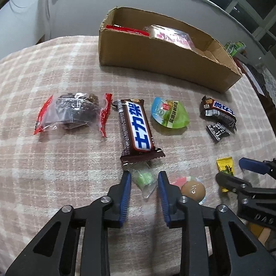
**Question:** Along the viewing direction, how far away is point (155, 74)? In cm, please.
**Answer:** Roughly 19.0 centimeters

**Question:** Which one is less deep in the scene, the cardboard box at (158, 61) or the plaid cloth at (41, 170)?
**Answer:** The plaid cloth

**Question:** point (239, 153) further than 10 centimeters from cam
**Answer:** Yes

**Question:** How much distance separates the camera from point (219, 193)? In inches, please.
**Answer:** Roughly 5.5 inches

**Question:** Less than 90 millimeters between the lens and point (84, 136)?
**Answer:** No

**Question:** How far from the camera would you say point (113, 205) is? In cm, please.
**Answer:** Roughly 7.5 centimeters

